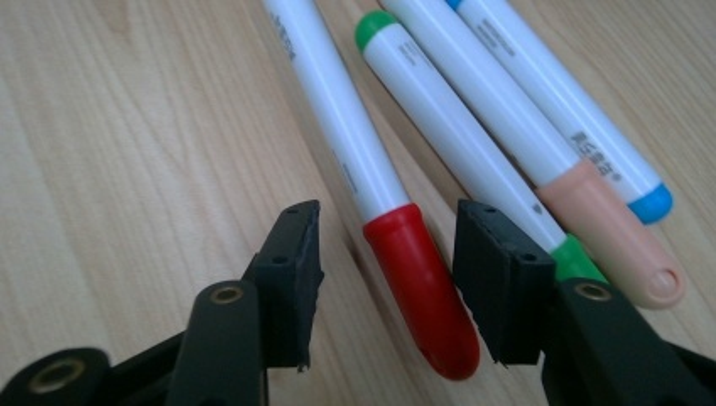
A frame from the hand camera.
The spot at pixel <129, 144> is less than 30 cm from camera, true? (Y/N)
Y
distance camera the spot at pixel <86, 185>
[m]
The camera is 0.112 m from the spot at pixel <86, 185>.
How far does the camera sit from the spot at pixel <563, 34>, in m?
It's about 0.134 m away.
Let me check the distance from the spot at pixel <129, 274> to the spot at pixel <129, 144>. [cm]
They're about 4.1 cm apart.
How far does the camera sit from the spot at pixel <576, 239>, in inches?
Approximately 4.3 in.
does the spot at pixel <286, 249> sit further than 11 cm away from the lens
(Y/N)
N
